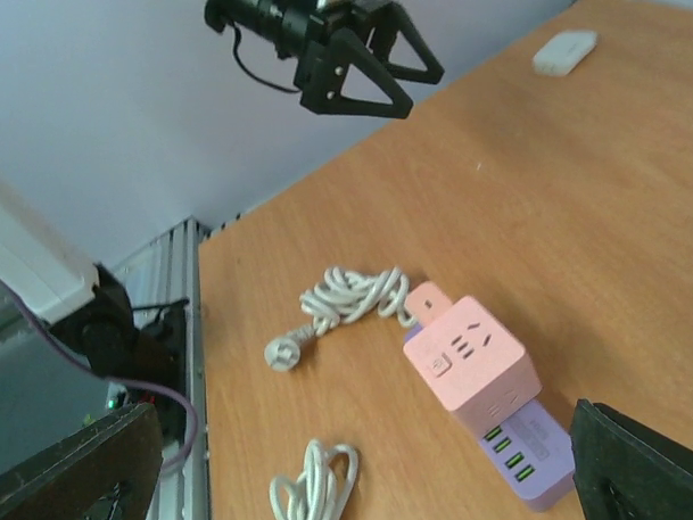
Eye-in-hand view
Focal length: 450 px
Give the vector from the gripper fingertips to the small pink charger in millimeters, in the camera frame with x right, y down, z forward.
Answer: 67, 22, 176
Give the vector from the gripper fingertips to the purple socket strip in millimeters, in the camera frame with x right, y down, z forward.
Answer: 107, 79, 188
